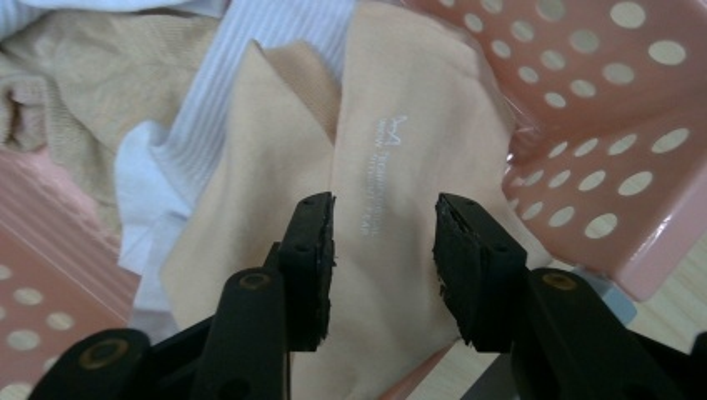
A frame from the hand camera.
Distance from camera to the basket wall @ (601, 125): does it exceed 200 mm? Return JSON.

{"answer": false}

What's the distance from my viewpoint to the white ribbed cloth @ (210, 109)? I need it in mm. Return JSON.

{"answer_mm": 129}

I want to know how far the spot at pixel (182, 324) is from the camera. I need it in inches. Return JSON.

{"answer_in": 4.6}

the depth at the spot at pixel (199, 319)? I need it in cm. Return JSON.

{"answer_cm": 11.7}

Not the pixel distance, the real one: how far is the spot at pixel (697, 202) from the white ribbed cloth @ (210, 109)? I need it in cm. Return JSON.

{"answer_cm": 14.3}

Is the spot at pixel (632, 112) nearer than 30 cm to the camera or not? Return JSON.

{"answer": true}

